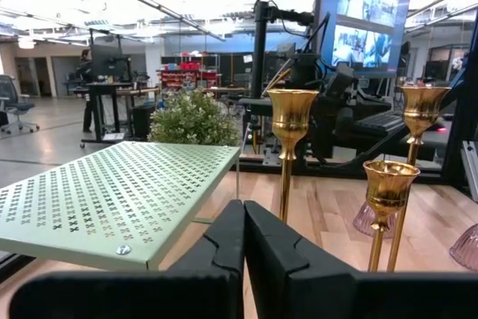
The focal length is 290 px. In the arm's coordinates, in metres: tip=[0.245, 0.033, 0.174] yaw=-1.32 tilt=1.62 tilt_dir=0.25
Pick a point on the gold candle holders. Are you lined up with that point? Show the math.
Gold candle holders: at (290, 133)
Going straight down, the gripper lands: below the picture
Error right in the picture: about 0.036 m
Error up in the picture: about 0.081 m
Picture right, in the arm's axes = (cos(yaw), sin(yaw)) = (cos(-1.32), sin(-1.32)) = (0.248, -0.969)
Picture up, in the arm's axes = (-sin(yaw), cos(yaw)) = (0.969, 0.248)
Move = error right * picture right + error up * picture up = 0.036 * (0.248, -0.969) + 0.081 * (0.969, 0.248) = (0.087, -0.015) m
Goal = tip + move = (0.245, 0.033) + (0.087, -0.015) = (0.332, 0.018) m
Distance to move = sqrt(0.087^2 + (-0.015)^2) = 0.088 m
Lined up (within 0.02 m)? 0.088 >= 0.02, so no
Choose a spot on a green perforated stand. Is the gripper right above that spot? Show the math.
Green perforated stand: at (101, 204)
Going straight down, the gripper lands: below the picture
Error right in the picture: about -0.123 m
Error up in the picture: about 0.149 m
Picture right, in the arm's axes = (cos(yaw), sin(yaw)) = (cos(-1.32), sin(-1.32)) = (0.248, -0.969)
Picture up, in the arm's axes = (-sin(yaw), cos(yaw)) = (0.969, 0.248)
Move = error right * picture right + error up * picture up = -0.123 * (0.248, -0.969) + 0.149 * (0.969, 0.248) = (0.114, 0.156) m
Goal = tip + move = (0.245, 0.033) + (0.114, 0.156) = (0.359, 0.189) m
Distance to move = sqrt(0.114^2 + 0.156^2) = 0.193 m
Lined up (within 0.02 m)? 0.193 >= 0.02, so no
